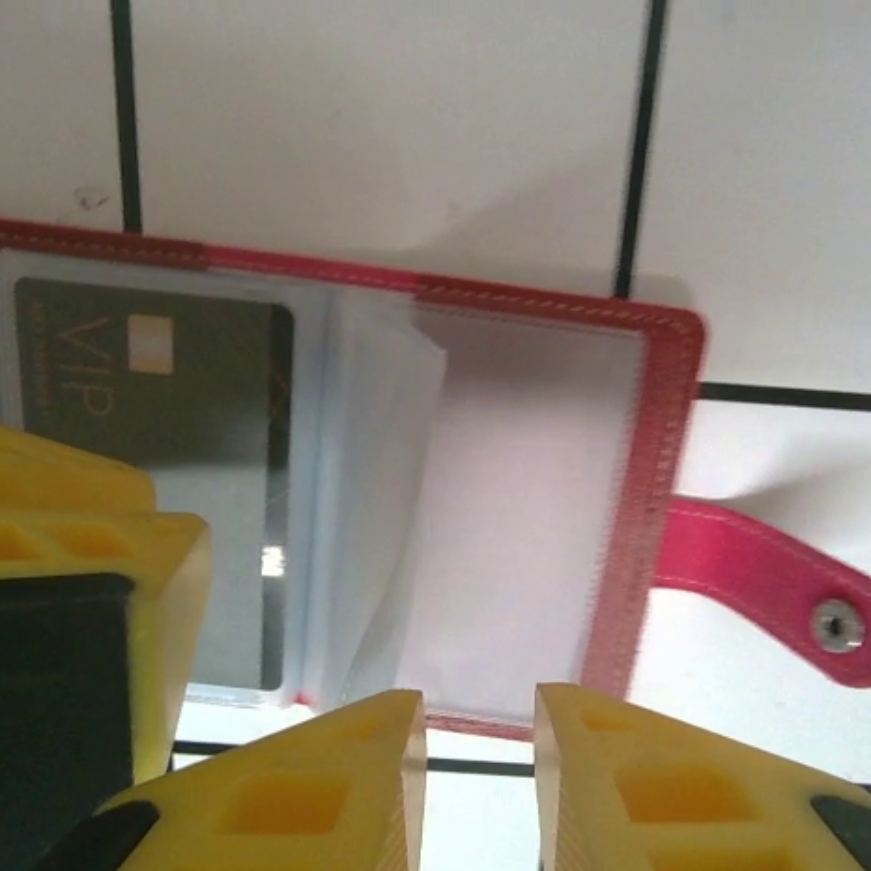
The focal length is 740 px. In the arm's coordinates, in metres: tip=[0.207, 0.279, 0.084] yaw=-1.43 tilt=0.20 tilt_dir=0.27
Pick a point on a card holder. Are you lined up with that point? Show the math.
Card holder: at (475, 528)
Spot straight below the gripper: (485, 523)
Error right in the image ≈ -0.003 m
Error up in the image ≈ -0.002 m
Image right, in the arm's axes = (cos(yaw), sin(yaw)) = (cos(-1.43), sin(-1.43)) = (0.140, -0.990)
Image up, in the arm's axes = (-sin(yaw), cos(yaw)) = (0.990, 0.140)
Move = error right * image right + error up * image up = -0.003 * (0.140, -0.990) + (-0.002) * (0.990, 0.140) = (-0.002, 0.003) m
Goal = tip + move = (0.207, 0.279) + (-0.002, 0.003) = (0.205, 0.282) m
Distance to move = sqrt((-0.002)^2 + 0.003^2) = 0.004 m
Lined up (within 0.02 m)? 0.004 < 0.02, so yes
